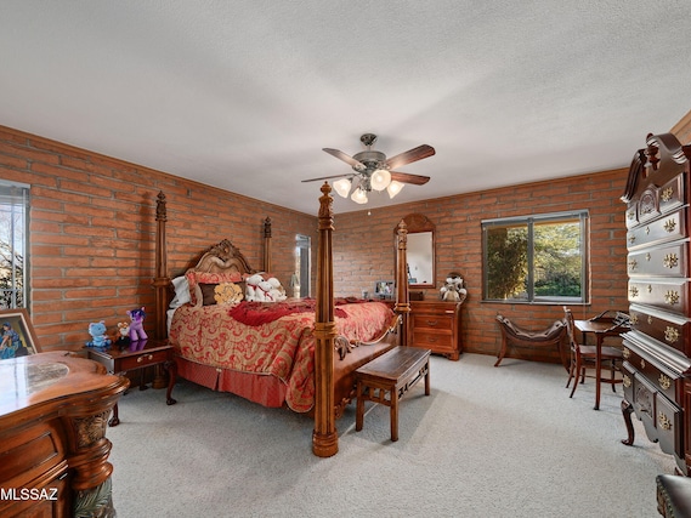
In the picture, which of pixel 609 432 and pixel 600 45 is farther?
pixel 609 432

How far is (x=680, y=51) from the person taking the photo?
1773mm

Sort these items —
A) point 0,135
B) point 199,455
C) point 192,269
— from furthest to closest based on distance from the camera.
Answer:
point 192,269
point 0,135
point 199,455

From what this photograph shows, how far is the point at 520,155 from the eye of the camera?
10.9 feet

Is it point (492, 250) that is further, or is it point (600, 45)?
point (492, 250)

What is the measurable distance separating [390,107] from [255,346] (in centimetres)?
222

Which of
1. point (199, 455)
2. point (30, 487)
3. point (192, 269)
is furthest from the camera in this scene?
point (192, 269)

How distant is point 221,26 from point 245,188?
118 inches

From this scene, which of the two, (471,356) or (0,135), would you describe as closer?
(0,135)

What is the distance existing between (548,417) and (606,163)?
9.82ft

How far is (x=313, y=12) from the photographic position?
1470 mm

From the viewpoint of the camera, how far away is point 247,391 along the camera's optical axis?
2.62m

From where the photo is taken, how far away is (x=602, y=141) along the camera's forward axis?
9.82 ft

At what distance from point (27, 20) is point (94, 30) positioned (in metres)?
0.28

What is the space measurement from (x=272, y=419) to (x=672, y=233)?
2.98 meters

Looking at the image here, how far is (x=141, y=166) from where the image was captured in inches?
137

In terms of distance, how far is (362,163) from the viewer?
9.09 ft

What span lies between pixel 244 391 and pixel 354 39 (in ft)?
8.95

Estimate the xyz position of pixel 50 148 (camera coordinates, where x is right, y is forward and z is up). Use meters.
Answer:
(-2.81, 2.81, 1.05)

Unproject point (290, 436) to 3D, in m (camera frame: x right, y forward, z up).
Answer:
(-0.44, 2.38, -1.40)

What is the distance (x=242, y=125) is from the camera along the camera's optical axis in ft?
8.38

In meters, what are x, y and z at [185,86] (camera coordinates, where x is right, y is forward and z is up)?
(-1.09, 2.02, 1.17)

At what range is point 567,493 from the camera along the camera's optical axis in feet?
5.86
